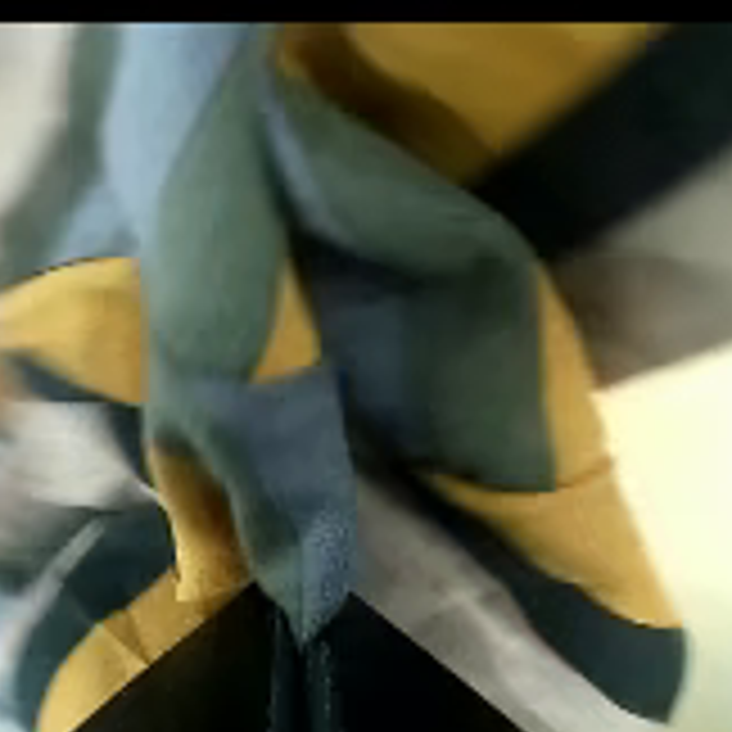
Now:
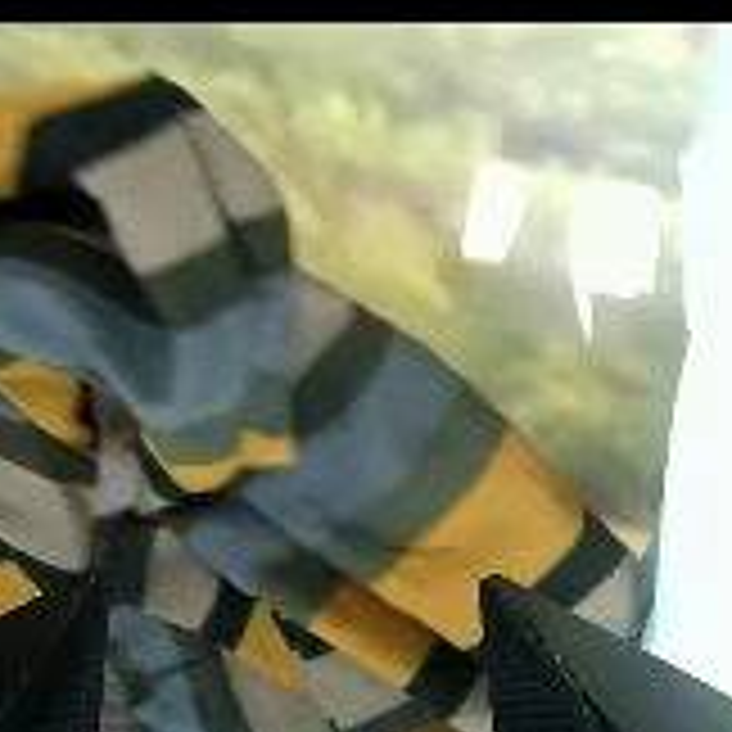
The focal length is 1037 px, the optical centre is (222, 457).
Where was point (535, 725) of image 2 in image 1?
on the gripper
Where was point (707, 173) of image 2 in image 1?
out of view
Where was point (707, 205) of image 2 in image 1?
out of view
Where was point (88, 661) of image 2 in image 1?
on the gripper
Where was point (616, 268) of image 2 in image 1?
out of view
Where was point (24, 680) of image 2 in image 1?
on the gripper
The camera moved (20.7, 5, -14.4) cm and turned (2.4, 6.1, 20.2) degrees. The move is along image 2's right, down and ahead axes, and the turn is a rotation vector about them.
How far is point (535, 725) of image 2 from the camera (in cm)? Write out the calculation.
Same point in image 1: it moves with the camera, so can't triangulate
Depth by eye: about 14.9 cm
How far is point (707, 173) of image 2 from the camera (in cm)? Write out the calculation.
Same point in image 1: out of view, so can't triangulate
Depth by eye: about 19.9 cm
